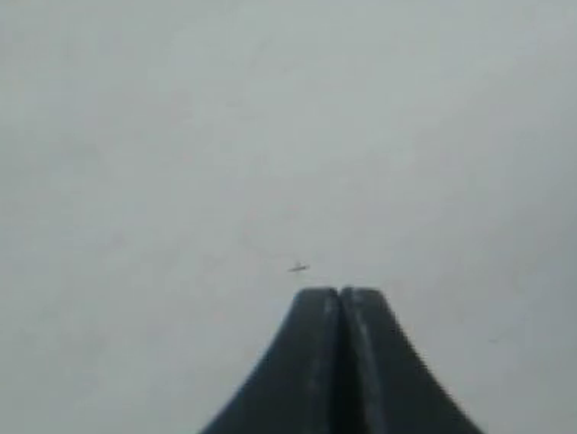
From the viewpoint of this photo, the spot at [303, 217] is 0.398 m away.
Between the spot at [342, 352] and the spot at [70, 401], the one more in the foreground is the spot at [342, 352].
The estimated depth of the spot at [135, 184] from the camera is 0.410 m.
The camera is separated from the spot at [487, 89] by 0.396 m.
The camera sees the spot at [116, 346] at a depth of 0.400 m.
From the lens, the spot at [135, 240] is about 0.406 m away.
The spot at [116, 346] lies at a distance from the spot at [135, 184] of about 0.084 m.
